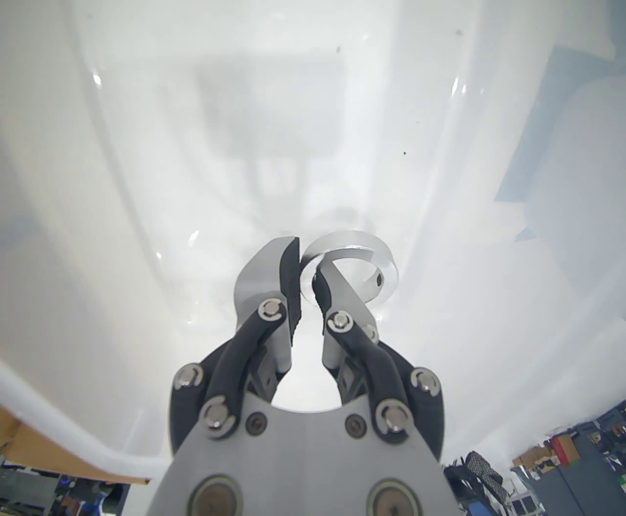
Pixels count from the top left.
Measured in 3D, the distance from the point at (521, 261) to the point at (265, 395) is 207 mm.
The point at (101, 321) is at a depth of 184 mm.
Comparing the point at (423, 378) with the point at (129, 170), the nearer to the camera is the point at (423, 378).
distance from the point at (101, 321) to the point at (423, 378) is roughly 234 mm
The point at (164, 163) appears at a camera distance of 119 mm.
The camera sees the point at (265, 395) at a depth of 82 mm.
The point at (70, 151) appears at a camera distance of 112 mm.
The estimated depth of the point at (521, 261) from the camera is 171 mm.
